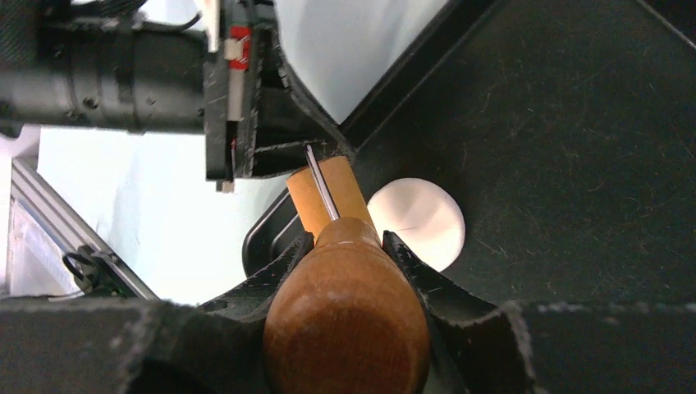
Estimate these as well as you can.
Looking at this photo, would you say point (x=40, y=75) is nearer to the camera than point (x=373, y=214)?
Yep.

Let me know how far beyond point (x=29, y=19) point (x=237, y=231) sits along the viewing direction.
20.7 cm.

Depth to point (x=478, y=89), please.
22.5 cm.

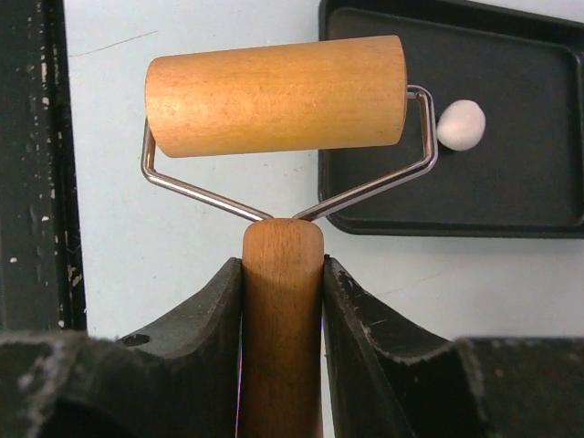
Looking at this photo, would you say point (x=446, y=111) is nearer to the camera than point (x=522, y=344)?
Nope.

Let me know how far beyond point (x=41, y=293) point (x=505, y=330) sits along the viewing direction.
10.7 cm.

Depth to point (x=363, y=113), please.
13.7 cm.

